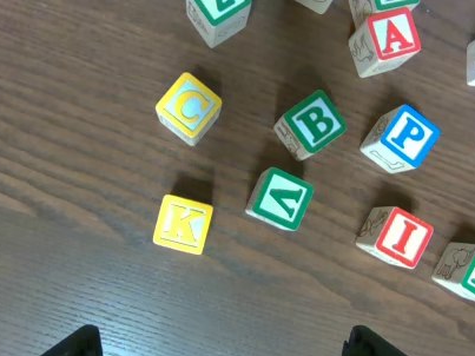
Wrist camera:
**Question:** Depth reading at the green-faced cube at (282, 193) (cm)? A rough figure will do. Don't use digits.
**Answer:** Twenty-three centimetres.

**Question:** Quick one: is the green-faced cube at (282, 193) under 6.3 centimetres wide? Write 1 for yes and 0 for no.
**Answer:** 1

**Question:** Ignore everything else; how wide is the yellow cube at (185, 216) (cm)? A rough figure will do. Don't use digits.
**Answer:** Three centimetres.

